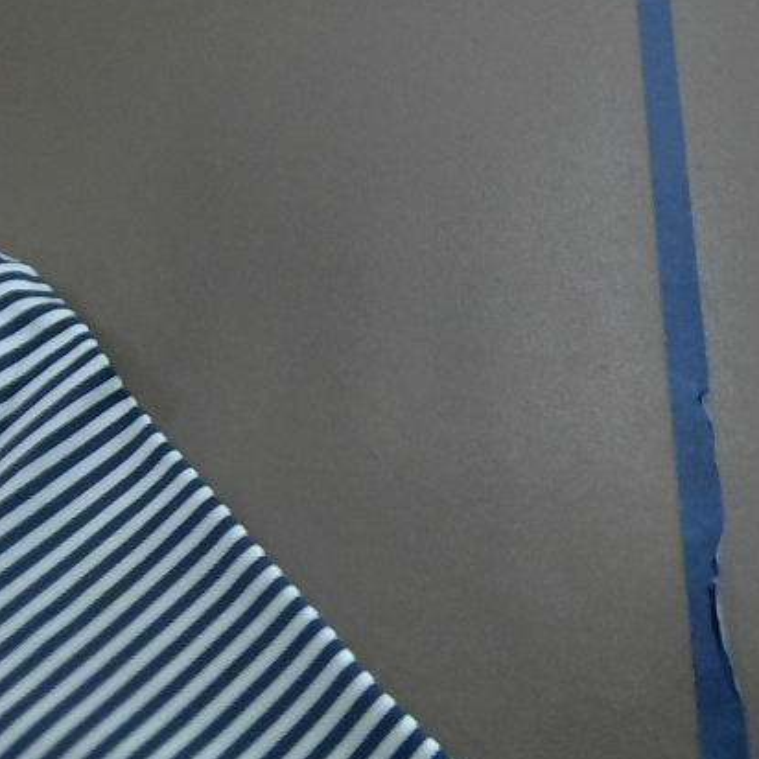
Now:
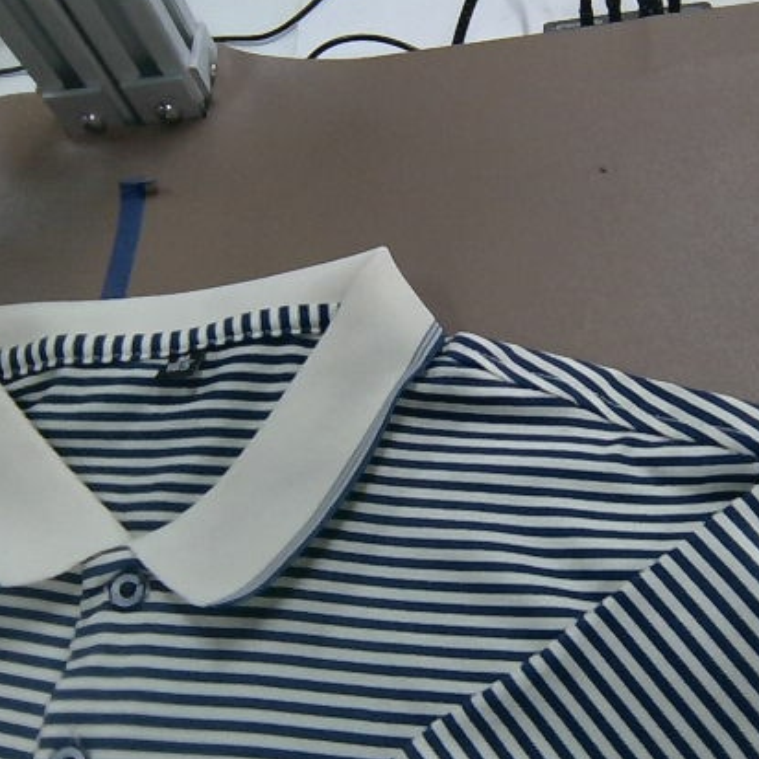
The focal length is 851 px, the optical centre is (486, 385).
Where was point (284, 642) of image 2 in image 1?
out of view
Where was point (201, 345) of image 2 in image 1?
out of view
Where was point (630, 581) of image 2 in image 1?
out of view
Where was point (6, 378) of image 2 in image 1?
out of view
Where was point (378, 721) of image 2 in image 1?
out of view
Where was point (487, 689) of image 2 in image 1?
out of view
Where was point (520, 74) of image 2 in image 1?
out of view
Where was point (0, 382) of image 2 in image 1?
out of view
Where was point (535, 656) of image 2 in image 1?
out of view
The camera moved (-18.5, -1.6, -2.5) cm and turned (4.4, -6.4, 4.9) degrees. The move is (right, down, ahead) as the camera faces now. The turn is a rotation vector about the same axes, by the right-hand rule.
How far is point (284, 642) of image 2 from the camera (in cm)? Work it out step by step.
Match in image 1: out of view, so can't triangulate
Depth by eye ~ 24.6 cm
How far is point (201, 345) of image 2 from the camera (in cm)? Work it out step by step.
Match in image 1: out of view, so can't triangulate
Depth by eye ~ 29.1 cm
